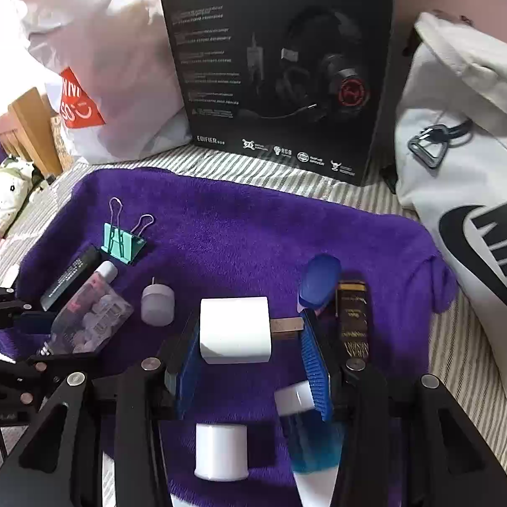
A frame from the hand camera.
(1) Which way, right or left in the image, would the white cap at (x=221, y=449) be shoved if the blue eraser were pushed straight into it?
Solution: Left
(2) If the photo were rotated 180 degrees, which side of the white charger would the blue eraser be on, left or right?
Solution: Left
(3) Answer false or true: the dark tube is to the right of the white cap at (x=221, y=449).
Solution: True
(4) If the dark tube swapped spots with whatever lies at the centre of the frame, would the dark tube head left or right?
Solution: Left
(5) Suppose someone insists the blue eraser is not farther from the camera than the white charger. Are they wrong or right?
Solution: Wrong
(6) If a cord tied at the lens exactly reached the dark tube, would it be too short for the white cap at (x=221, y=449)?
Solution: No
